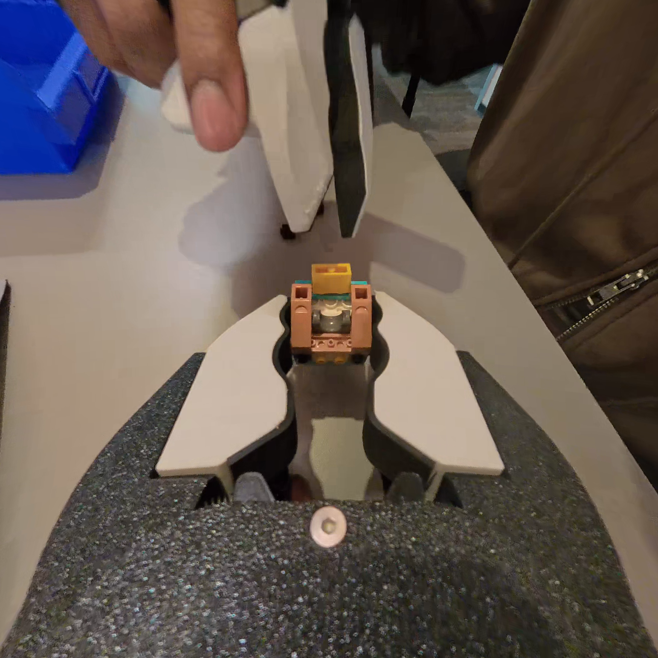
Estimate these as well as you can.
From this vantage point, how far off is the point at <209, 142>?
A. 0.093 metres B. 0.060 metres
A
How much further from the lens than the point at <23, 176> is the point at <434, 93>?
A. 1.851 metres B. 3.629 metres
A
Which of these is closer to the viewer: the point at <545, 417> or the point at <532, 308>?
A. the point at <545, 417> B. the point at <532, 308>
A
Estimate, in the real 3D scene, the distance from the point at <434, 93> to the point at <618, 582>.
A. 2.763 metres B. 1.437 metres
A
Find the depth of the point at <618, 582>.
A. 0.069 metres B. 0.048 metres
B
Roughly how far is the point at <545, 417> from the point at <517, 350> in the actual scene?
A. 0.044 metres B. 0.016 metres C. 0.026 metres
A
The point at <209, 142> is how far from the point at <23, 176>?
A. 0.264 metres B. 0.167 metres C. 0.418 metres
A
